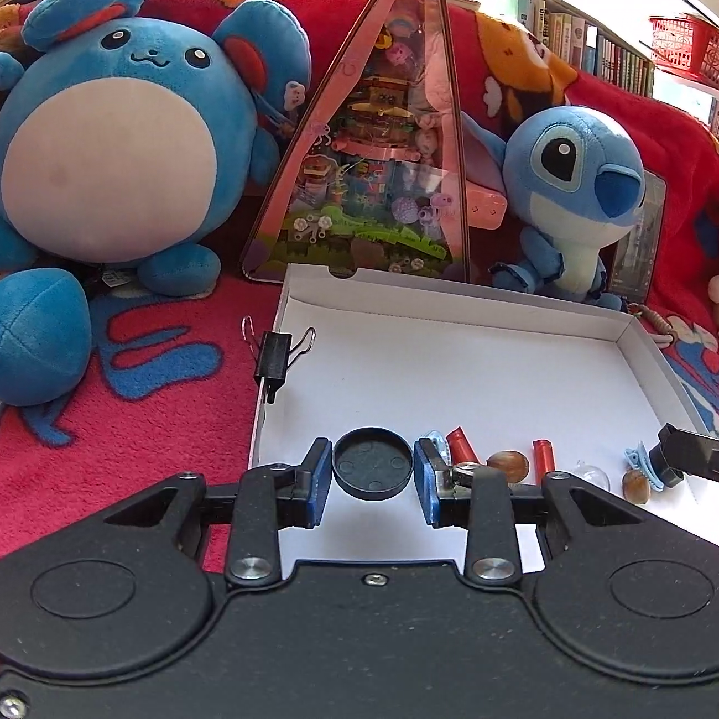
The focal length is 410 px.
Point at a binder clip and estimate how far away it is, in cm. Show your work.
Location: (274, 355)
Opposite edges: (266, 401), (278, 332)
Apparent size = √((278 − 266)² + (401 − 332)²) = 70 px
Real size ≈ 3.7 cm
Distance from the camera = focal length × real size / apparent size = 410 × 3.7 / 70 = 21.7 cm
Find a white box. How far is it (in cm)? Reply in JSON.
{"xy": [410, 355], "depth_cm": 27.3}
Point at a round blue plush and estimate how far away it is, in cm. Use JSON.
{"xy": [32, 326], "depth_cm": 15.7}
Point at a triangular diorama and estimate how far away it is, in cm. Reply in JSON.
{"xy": [370, 188], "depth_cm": 29.0}
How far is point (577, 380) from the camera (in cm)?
29.1
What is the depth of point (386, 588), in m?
0.06
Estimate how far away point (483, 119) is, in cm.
34.0
